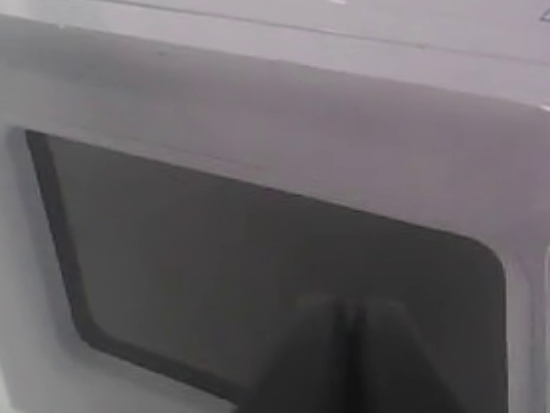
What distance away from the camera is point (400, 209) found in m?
0.321

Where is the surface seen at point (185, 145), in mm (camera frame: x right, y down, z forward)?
(-33, -23, 365)

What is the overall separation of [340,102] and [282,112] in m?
0.024

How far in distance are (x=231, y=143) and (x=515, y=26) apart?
0.108 m

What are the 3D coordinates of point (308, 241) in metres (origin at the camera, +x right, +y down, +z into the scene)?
(0.012, 0.012, 0.354)

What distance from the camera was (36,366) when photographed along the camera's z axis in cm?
51.1

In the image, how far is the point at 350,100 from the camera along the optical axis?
31.2 centimetres

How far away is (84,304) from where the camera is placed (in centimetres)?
47.0

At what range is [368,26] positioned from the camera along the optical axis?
0.344 meters

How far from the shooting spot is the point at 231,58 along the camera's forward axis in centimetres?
33.4

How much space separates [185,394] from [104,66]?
160 mm

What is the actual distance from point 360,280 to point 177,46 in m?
0.105

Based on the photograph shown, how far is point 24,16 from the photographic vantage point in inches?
15.13

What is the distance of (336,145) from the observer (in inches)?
12.73

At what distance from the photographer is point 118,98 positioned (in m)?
0.374

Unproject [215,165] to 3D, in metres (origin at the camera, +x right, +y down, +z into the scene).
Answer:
(-0.022, -0.015, 0.361)
